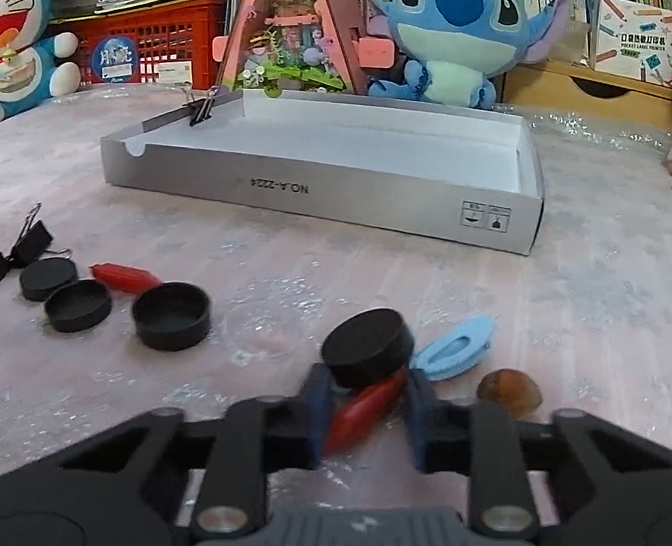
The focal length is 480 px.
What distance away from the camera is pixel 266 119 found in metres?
0.499

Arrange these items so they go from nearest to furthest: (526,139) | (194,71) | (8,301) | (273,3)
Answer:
(8,301), (526,139), (273,3), (194,71)

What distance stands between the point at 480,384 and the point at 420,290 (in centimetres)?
7.5

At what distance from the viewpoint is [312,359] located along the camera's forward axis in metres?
0.189

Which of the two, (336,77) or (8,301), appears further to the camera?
(336,77)

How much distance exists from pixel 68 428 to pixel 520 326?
0.625 feet

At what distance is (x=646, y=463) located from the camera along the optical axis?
0.065 m

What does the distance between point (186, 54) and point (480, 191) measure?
1.771 ft

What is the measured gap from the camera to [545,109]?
20.30 inches

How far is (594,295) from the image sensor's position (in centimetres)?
23.0

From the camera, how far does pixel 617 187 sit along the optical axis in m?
0.374

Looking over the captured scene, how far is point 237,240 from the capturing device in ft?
0.879

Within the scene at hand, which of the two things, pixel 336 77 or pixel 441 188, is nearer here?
pixel 441 188

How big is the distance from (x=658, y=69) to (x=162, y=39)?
2.199 ft

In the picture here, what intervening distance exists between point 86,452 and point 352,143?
1.270 feet

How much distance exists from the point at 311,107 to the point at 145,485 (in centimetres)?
46.8

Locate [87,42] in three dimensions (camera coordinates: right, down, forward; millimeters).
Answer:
(-412, -370, 660)

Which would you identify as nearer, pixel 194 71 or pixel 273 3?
pixel 273 3

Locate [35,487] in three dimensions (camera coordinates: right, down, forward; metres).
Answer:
(-0.045, 0.032, 0.058)

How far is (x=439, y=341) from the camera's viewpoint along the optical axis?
18.6 centimetres

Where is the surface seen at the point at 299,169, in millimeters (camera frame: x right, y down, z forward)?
(-22, -60, 279)

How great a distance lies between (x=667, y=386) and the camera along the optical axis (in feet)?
0.557

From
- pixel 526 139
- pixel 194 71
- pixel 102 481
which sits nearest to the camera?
pixel 102 481
